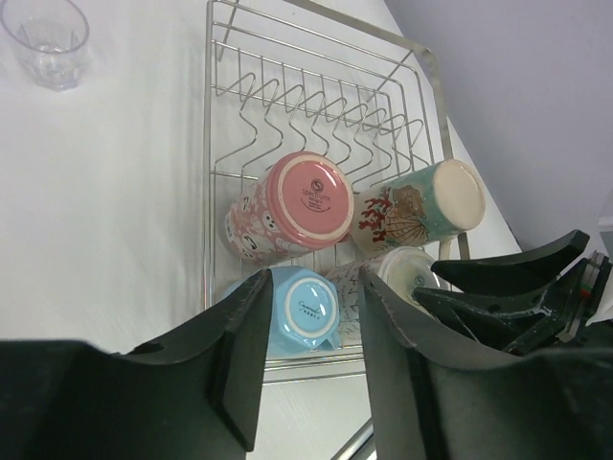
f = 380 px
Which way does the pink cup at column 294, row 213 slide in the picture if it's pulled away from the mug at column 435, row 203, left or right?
left
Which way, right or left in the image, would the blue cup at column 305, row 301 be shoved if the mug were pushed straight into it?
left
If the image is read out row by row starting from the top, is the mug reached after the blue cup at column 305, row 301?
no
